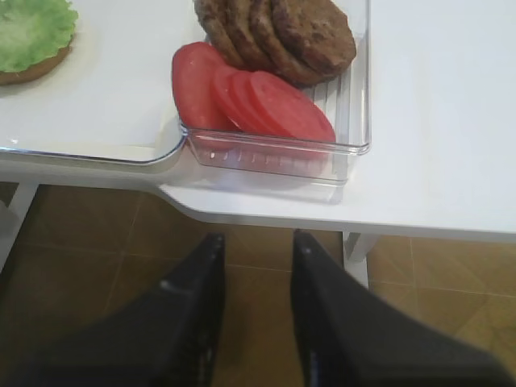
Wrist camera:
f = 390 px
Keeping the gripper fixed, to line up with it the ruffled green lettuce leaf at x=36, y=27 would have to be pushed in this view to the right.
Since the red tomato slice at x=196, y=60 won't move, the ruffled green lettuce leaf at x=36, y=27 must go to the right in the image to meet it.
